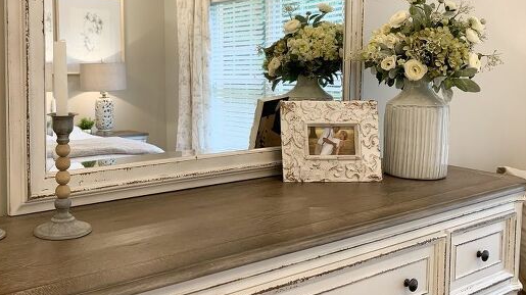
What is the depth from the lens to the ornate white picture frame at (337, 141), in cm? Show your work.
Edge pixels: (280, 145), (380, 145)
Actual size across the line of sight ≈ 29.5 cm
Size in the image = 380 − 280 = 100 px
Focal length ≈ 560 px
Depth = focal length × actual size / size in the image = 560 × 29.5 / 100 = 165.2 cm
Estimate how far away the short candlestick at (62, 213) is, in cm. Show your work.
Edge pixels: (62, 114), (62, 240)
Actual size across the line of sight ≈ 24.9 cm
Size in the image = 240 − 114 = 126 px
Depth = focal length × actual size / size in the image = 560 × 24.9 / 126 = 110.7 cm
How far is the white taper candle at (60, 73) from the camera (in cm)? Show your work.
Edge pixels: (59, 40), (61, 115)
Actual size across the line of sight ≈ 14.8 cm
Size in the image = √((61 − 59)² + (115 − 40)²) = 75 px
Depth = focal length × actual size / size in the image = 560 × 14.8 / 75 = 110.5 cm
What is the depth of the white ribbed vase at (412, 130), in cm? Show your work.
Edge pixels: (416, 81), (416, 180)
Actual size across the line of sight ≈ 30.1 cm
Size in the image = 180 − 81 = 99 px
Depth = focal length × actual size / size in the image = 560 × 30.1 / 99 = 170.3 cm
